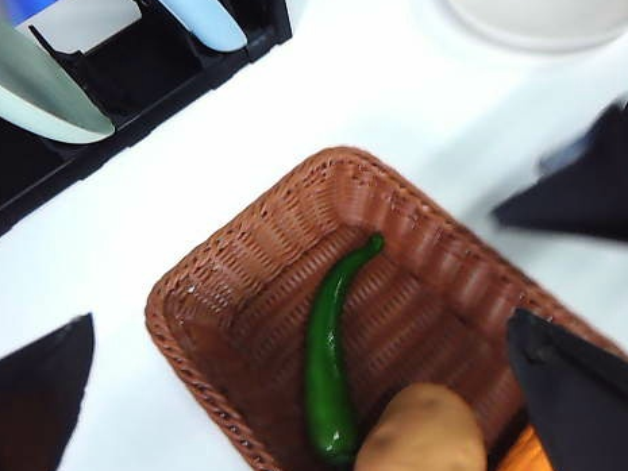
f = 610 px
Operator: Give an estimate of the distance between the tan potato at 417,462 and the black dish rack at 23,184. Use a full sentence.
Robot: Measured point to point, the tan potato at 417,462 and the black dish rack at 23,184 are 15.7 inches apart.
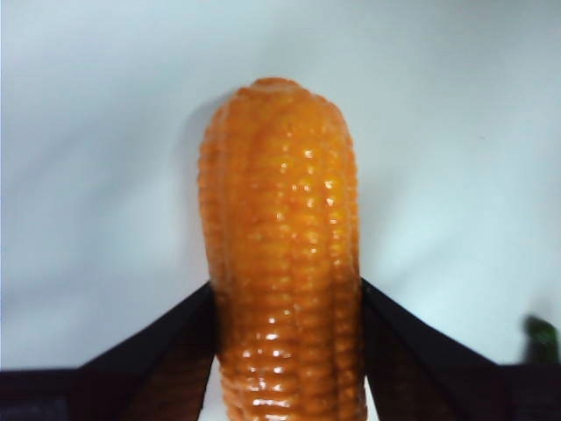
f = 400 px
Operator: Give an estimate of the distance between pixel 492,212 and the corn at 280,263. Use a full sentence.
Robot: Measured point to point, pixel 492,212 and the corn at 280,263 are 4.6 inches apart.
